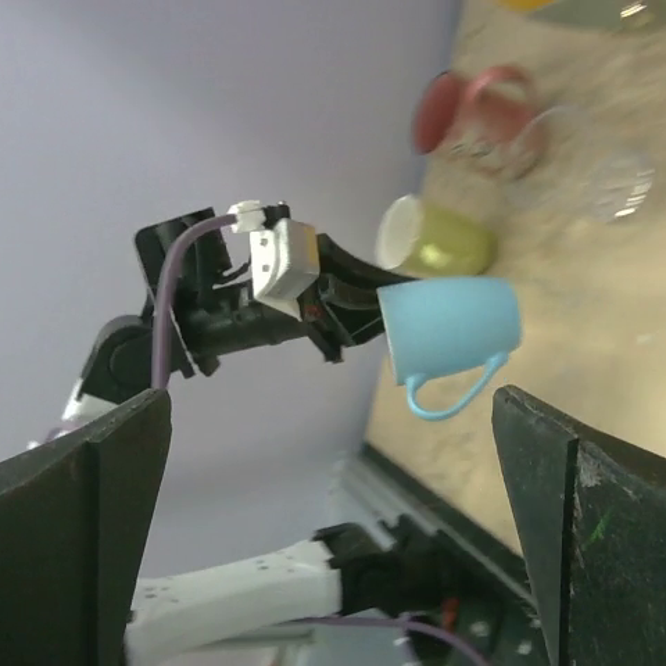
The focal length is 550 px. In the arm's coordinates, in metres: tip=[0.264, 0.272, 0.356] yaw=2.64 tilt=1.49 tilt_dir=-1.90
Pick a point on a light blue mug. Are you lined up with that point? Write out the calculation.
Light blue mug: at (447, 325)
Going straight down, the gripper lands: right of the image
Error right in the image ~ -0.161 m
Error up in the image ~ 0.144 m
Image right, in the arm's axes = (cos(yaw), sin(yaw)) = (cos(2.64), sin(2.64)) = (-0.877, 0.481)
Image up, in the arm's axes = (-sin(yaw), cos(yaw)) = (-0.481, -0.877)
Move = error right * image right + error up * image up = -0.161 * (-0.877, 0.481) + 0.144 * (-0.481, -0.877) = (0.072, -0.204) m
Goal = tip + move = (0.264, 0.272) + (0.072, -0.204) = (0.336, 0.068) m
Distance to move = sqrt(0.072**2 + (-0.204)**2) = 0.216 m
Lined up (within 0.02 m)? 0.216 >= 0.02, so no
